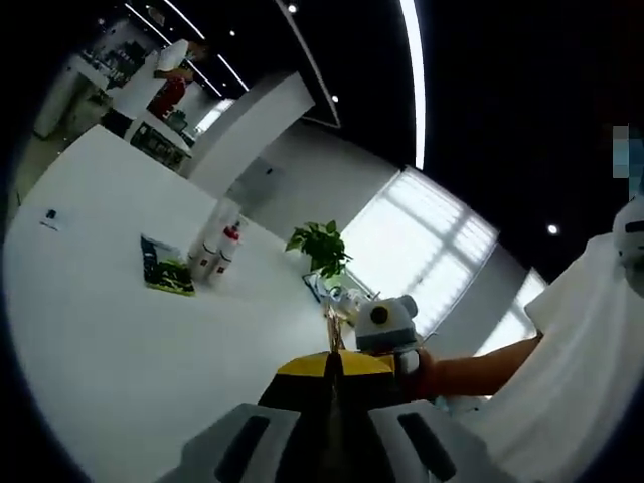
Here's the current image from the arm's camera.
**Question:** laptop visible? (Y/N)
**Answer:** N.

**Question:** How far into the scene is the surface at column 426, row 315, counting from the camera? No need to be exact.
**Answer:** Roughly 2.4 metres.

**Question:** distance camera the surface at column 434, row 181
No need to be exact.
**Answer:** Roughly 2.7 metres.

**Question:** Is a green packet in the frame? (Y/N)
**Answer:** Y.

